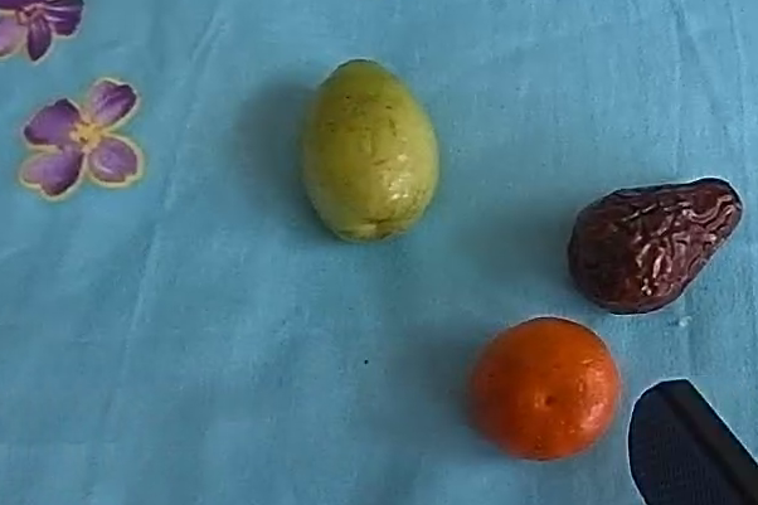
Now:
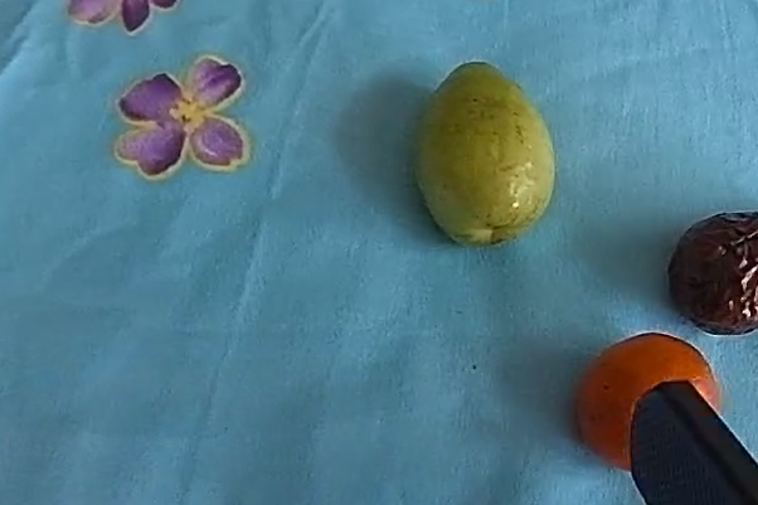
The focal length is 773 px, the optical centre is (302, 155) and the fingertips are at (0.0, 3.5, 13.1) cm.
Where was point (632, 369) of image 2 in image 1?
[520, 356]
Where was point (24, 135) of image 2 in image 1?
out of view
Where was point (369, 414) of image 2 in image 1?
[260, 413]
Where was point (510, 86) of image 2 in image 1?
[389, 80]
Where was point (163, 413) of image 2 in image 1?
[65, 421]
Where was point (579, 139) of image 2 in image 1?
[473, 126]
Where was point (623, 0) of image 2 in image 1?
out of view
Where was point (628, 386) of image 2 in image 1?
[516, 373]
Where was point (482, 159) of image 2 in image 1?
[355, 155]
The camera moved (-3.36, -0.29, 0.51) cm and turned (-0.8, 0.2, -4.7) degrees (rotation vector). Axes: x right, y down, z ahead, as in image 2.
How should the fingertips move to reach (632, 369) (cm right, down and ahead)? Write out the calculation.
In image 1: (520, 356)
Lens distortion: too large to triangulate
Depth by eye ≈ 17.1 cm
Right of the camera ≈ 8.0 cm
Down from the camera ≈ 5.2 cm
From the fingertips = (right, down, depth) - fingertips = (8.0, 5.2, 17.1) - (0.0, 3.5, 13.1) = (8.0, 1.7, 4.0) cm
If I closed now, would that point be between the fingertips? no
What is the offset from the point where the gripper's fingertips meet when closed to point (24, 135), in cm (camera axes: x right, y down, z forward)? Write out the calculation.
In image 1: out of view, so can't triangulate
Depth by eye ≈ 22.7 cm
Right of the camera ≈ -8.5 cm
Down from the camera ≈ -0.6 cm
From the fingertips = (right, down, depth) - fingertips = (-8.5, -0.6, 22.7) - (0.0, 3.5, 13.1) = (-8.5, -4.1, 9.6) cm
If I closed now, would that point be between the fingertips? no
